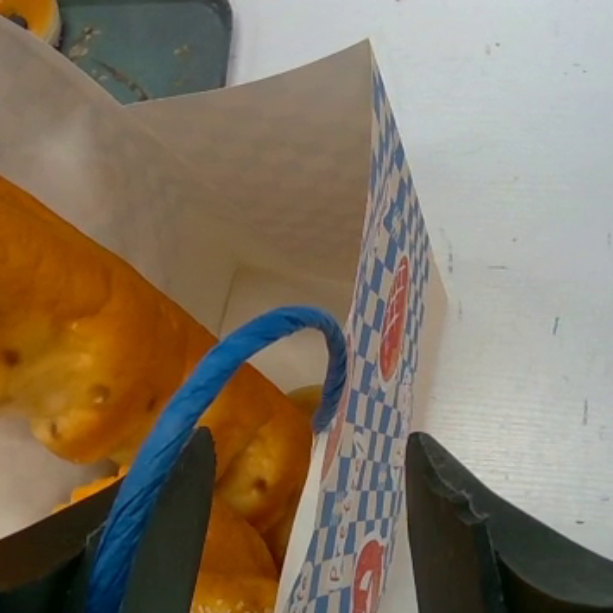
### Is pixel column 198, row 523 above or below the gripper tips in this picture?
below

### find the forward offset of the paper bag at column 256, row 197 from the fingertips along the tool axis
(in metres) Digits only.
0.147

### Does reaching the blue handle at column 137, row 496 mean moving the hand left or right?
left

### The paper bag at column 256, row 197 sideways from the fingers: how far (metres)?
left by 0.027

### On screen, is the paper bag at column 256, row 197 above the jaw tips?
yes

